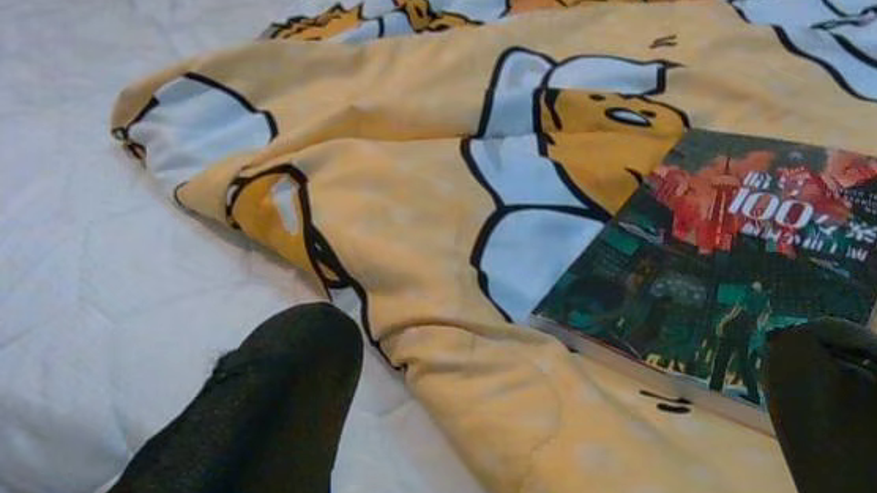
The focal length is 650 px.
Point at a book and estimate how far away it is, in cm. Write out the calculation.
Location: (748, 237)
Edge pixels: (616, 214), (872, 314)
Size in the image = √((872 - 616)² + (314 - 214)²) = 275 px
Physical size ≈ 13.7 cm
Distance = focal length · physical size / size in the image = 650 · 13.7 / 275 = 32.4 cm
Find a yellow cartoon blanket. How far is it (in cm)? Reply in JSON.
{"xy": [429, 170], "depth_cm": 36.0}
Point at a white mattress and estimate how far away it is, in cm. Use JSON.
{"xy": [123, 296], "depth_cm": 38.9}
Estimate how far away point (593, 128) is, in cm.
41.3
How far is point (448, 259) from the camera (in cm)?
32.0
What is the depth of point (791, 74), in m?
0.444
